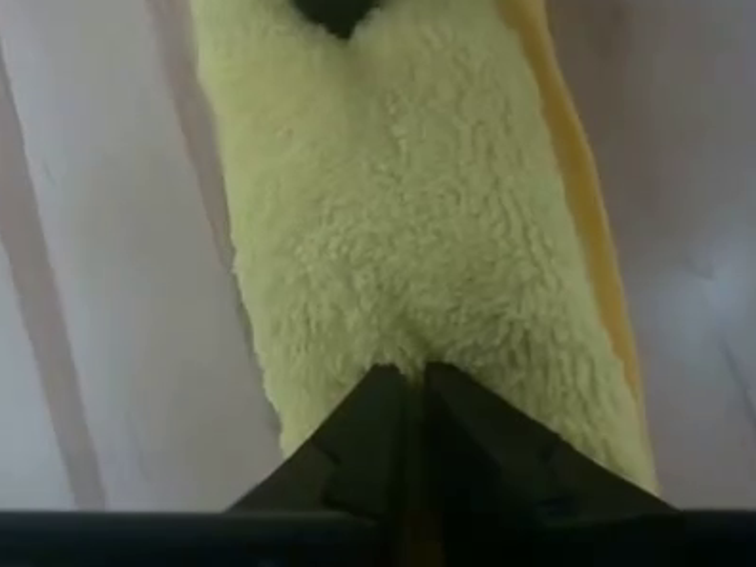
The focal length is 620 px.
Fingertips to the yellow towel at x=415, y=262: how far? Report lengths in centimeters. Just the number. 2.2
